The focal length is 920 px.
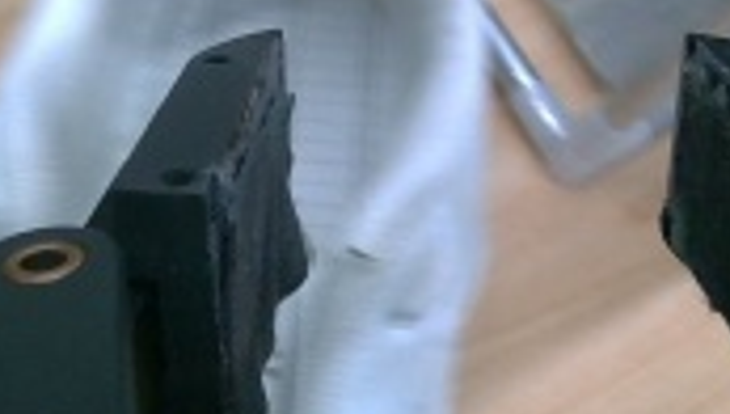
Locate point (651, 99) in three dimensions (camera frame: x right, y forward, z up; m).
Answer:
(0.077, 0.243, 0.029)

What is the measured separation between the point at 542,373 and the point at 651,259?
4.4 cm

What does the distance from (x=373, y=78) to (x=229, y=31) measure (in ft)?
0.12

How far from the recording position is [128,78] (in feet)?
0.68

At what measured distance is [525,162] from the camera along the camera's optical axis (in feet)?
0.79

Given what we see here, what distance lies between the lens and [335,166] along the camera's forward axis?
0.22 m

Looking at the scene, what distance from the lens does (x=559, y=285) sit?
230mm

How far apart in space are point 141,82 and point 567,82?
112 mm

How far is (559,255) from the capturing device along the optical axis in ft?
0.76

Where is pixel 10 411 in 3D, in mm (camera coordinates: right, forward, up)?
(-22, 61, -13)

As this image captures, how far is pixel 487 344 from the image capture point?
220 mm

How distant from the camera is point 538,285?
229mm

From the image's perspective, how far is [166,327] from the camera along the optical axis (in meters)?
0.08

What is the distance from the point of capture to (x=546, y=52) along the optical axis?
0.815 feet

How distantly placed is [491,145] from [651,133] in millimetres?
46

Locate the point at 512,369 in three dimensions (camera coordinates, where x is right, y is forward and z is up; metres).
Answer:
(0.035, 0.220, -0.037)

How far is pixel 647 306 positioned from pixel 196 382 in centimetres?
17.3
